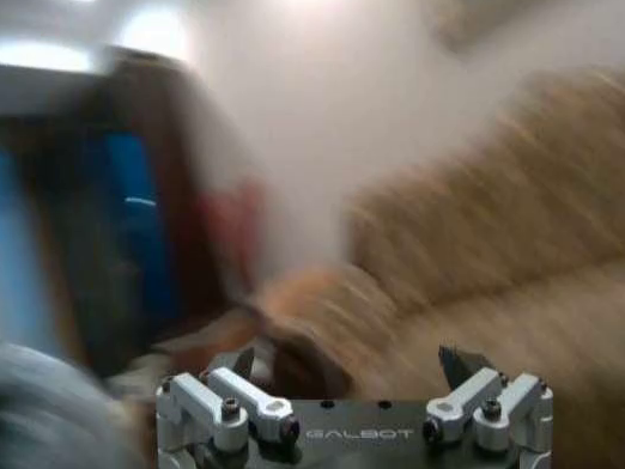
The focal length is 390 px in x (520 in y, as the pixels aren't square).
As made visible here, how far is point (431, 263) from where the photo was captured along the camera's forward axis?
1.523 metres

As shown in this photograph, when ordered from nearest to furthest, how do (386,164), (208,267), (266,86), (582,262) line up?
(582,262), (386,164), (266,86), (208,267)

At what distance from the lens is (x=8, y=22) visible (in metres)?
2.546

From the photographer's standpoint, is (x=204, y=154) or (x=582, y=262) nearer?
(x=582, y=262)

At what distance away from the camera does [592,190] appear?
1.212 metres

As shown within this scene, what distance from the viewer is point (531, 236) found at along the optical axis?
132.0 cm

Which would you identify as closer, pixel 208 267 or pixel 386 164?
pixel 386 164

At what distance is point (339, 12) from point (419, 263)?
1057 mm

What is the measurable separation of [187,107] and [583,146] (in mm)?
2254

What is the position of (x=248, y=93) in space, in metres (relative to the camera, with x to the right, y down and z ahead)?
(-0.384, -0.636, 2.341)

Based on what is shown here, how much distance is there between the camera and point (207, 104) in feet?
8.295

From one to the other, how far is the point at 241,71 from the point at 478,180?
1508mm

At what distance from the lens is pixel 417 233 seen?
1.563 meters

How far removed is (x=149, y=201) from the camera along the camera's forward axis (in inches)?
94.02

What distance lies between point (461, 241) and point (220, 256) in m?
1.676

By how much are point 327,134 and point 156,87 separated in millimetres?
1184

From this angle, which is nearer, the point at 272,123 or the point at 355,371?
the point at 355,371

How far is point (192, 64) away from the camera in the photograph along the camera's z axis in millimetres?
2547

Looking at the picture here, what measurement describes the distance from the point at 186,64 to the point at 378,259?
1717 millimetres

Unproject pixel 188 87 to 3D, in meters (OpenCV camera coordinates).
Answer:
(-0.821, -0.732, 2.593)

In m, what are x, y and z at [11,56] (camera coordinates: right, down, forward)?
(-1.949, -0.865, 2.556)

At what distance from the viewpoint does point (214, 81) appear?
247.1 cm

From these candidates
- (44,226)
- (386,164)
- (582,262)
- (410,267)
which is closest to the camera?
(582,262)
